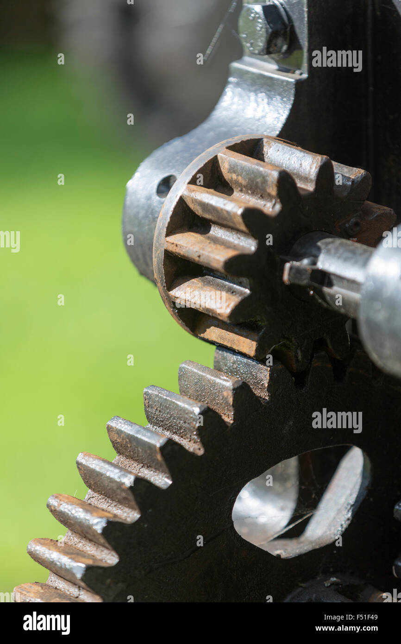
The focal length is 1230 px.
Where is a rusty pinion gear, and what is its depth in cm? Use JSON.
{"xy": [253, 244], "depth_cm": 57.6}
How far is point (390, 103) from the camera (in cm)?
66.8
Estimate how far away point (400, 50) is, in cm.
65.2
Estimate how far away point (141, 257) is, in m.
0.70
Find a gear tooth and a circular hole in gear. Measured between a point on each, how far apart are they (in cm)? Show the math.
Gear tooth: at (212, 250), depth ≈ 58.1 cm
Circular hole in gear: at (303, 500), depth ≈ 70.1 cm
Gap across the image ≈ 14.5 cm
Depth gap = 70.1 - 58.1 = 12.0 cm
Distance = sqrt(gap across the image^2 + depth gap^2) = sqrt(14.5^2 + 12.0^2) = 18.8 cm
